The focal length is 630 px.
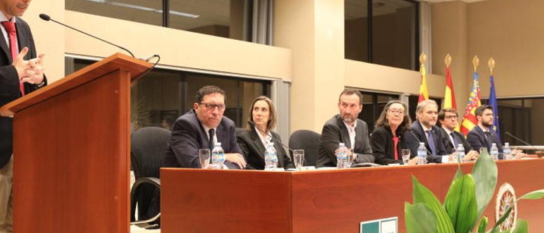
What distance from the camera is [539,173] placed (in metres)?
4.87

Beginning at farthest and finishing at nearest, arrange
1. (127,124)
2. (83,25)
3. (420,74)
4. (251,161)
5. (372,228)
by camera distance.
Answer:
1. (420,74)
2. (83,25)
3. (251,161)
4. (372,228)
5. (127,124)

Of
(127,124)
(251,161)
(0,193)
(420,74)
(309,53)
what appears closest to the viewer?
(127,124)

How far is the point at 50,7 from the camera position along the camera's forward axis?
15.9 feet

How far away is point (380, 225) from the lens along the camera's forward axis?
3015 mm

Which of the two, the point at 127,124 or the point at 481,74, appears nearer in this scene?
the point at 127,124

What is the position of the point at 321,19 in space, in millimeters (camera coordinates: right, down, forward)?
(601, -1184, 7826)

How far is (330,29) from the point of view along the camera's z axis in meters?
8.00

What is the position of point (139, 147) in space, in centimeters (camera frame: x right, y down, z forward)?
(-71, 17, 336)

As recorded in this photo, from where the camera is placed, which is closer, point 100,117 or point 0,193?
point 100,117

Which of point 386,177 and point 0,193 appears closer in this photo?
point 0,193

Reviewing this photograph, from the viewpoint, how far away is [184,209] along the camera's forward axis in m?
2.76

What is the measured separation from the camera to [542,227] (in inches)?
190

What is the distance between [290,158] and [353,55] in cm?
552

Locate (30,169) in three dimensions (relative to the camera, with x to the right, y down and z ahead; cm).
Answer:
(-70, 15, 179)

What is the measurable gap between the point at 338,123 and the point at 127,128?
9.92 ft

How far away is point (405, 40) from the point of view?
10.6 meters

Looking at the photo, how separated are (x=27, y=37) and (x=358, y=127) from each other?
286 cm

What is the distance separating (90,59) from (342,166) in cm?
341

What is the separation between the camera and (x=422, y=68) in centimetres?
861

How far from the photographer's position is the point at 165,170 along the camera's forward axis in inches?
112

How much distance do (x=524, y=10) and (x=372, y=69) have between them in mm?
2999

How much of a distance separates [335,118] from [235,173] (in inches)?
79.3
